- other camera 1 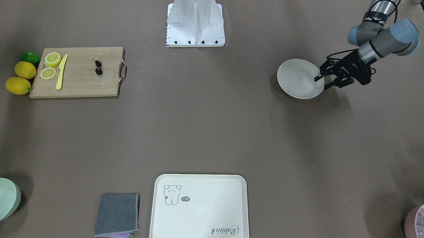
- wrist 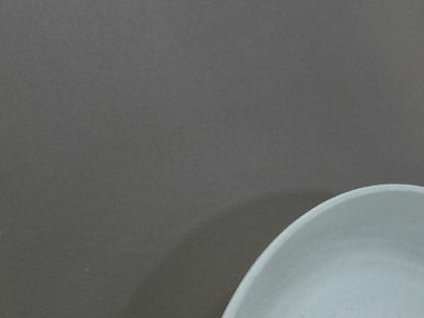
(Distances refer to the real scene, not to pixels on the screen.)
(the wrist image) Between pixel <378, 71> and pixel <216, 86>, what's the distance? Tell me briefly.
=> It comes to 3.7 in.
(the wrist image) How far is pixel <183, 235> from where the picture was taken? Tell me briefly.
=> Looks like 7.5 in.
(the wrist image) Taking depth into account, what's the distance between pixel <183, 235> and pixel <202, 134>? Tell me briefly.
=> Just about 1.7 in.
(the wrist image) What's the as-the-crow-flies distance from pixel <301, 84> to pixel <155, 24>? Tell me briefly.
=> Roughly 2.8 in.
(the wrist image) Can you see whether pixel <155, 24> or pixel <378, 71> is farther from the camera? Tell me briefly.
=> Pixel <378, 71> lies farther out.
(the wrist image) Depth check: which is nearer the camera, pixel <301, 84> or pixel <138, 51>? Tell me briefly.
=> Pretty sure it's pixel <138, 51>.
